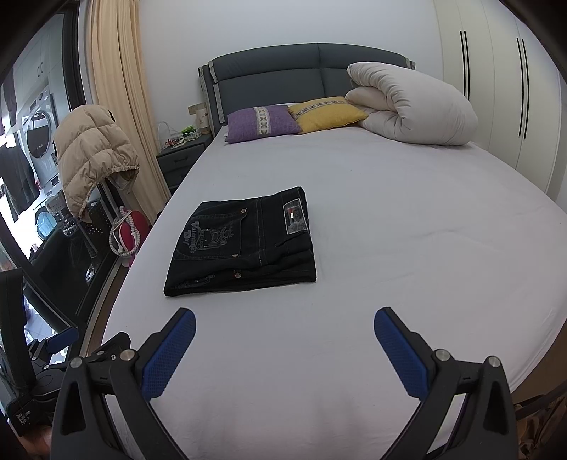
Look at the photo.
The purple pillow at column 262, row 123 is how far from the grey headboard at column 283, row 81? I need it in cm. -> Around 119.0 cm, point to point.
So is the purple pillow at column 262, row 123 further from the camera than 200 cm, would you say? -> no
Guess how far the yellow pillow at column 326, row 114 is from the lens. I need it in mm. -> Roughly 1376 mm.
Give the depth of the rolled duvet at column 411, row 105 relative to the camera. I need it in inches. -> Approximately 34.0 in.
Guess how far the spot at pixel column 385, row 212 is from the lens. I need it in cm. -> Roughly 48.6 cm from the viewpoint.
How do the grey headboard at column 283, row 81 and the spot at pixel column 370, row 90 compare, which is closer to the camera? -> The spot at pixel column 370, row 90, I think.
